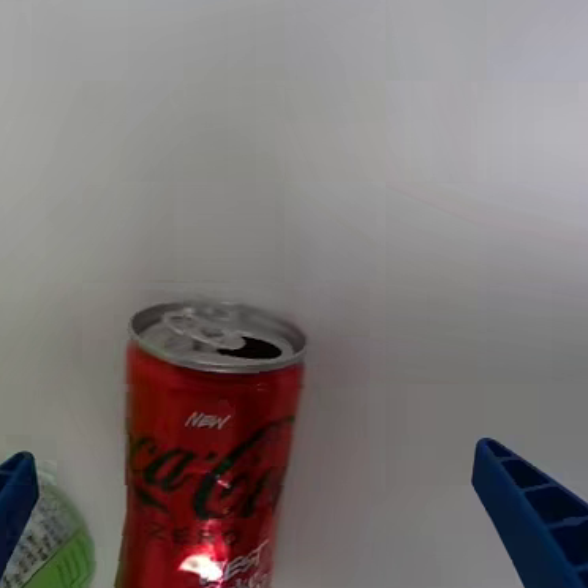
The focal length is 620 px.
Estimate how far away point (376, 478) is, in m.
0.208
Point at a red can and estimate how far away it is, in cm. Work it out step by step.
Pixel: (211, 479)
Endpoints: (126, 478), (280, 492)
Apparent span = sqrt((280 - 126)^2 + (492 - 478)^2) = 155 px
Actual span ≈ 4.5 cm
Depth = focal length * actual span / apparent span = 620 * 4.5 / 155 = 18.0 cm
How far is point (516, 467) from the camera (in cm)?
13.5
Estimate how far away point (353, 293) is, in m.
0.196
